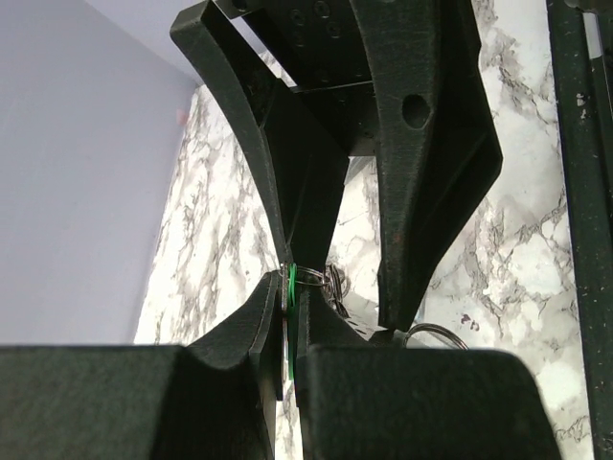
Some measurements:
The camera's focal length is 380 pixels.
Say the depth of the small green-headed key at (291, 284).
About 13.0 centimetres.
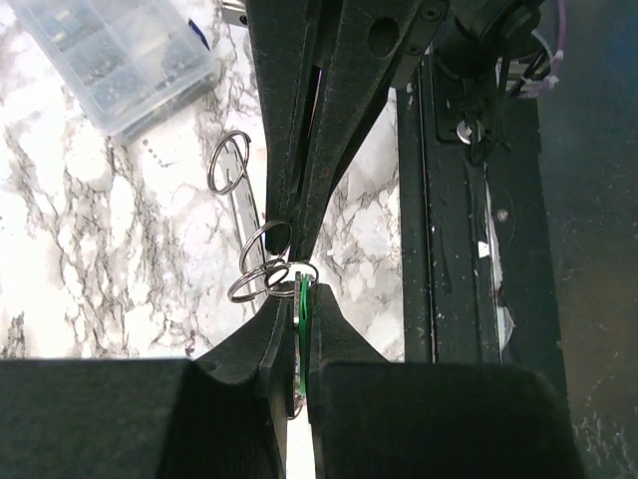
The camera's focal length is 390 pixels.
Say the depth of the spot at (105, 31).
About 42.4 centimetres.
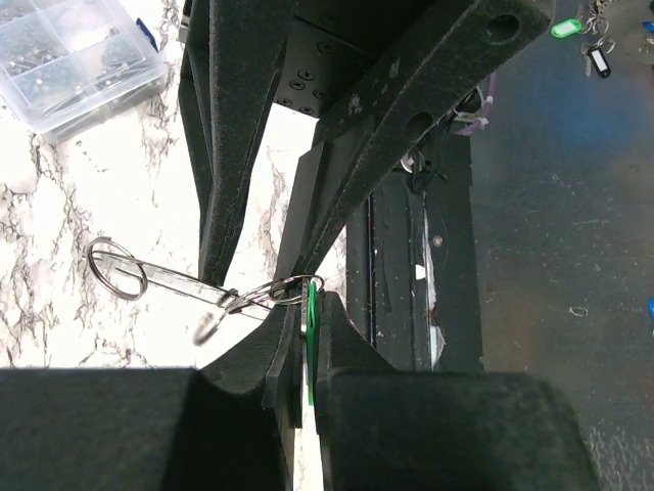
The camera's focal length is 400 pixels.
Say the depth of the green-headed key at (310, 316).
About 12.1 centimetres.
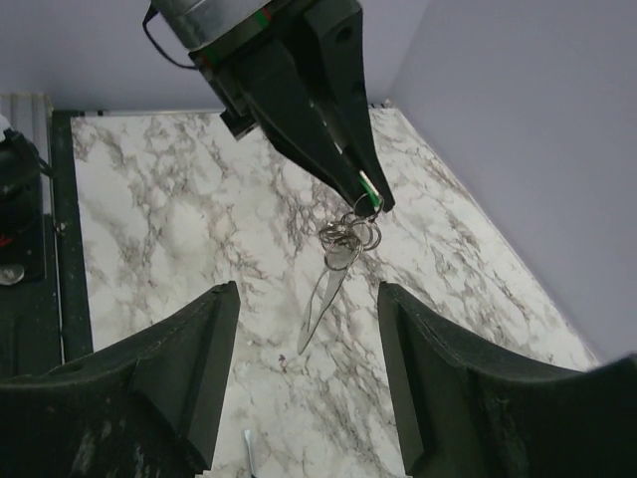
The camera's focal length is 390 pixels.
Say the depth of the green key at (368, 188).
About 21.6 centimetres.
